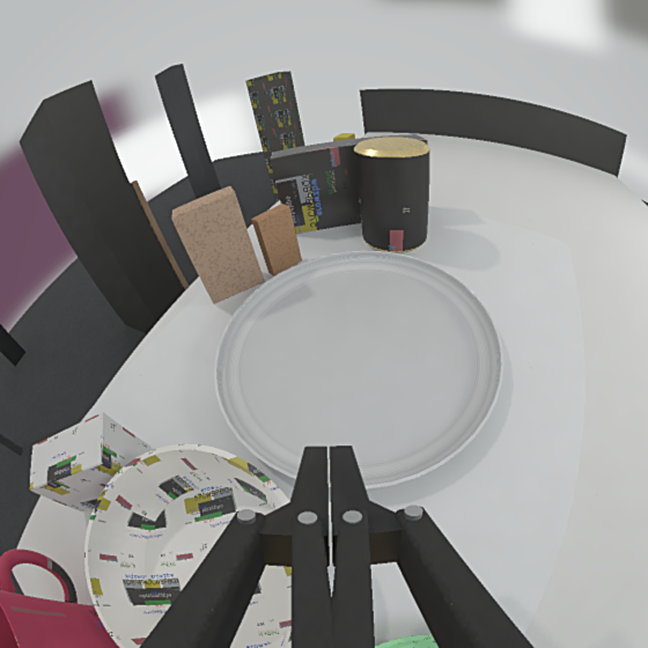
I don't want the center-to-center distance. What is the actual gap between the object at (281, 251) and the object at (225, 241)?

0.8 cm

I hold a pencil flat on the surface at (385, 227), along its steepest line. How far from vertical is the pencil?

0°

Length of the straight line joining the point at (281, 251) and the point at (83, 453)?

24.4 cm

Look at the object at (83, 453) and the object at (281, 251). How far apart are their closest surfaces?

19.9 cm

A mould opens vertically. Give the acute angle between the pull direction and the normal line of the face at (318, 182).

90°

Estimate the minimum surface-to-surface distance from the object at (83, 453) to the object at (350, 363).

7.0 cm

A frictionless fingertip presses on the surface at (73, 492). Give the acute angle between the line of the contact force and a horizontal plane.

0°

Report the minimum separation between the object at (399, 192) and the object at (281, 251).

7.2 cm

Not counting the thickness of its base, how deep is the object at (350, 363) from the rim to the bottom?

1.3 cm

